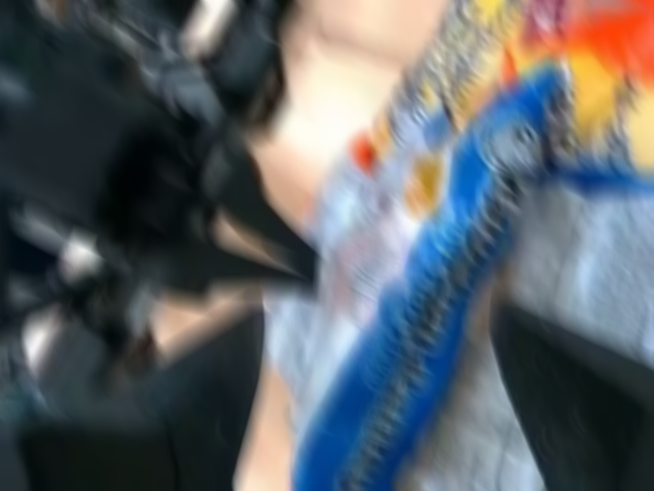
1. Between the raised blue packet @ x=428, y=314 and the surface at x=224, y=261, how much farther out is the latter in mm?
I'd say 47 mm.
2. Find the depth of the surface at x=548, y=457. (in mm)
Roughly 82 mm.
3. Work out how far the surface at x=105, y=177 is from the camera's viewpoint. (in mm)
It's about 149 mm away.
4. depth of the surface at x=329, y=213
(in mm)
241 mm.
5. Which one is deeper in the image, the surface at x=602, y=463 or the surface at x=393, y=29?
That's the surface at x=393, y=29.
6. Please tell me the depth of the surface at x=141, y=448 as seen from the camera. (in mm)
I'd estimate 51 mm.
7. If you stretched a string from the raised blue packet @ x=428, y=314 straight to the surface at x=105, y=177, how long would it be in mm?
Looks like 117 mm.
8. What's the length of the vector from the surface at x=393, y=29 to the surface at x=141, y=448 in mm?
Close to 308 mm.
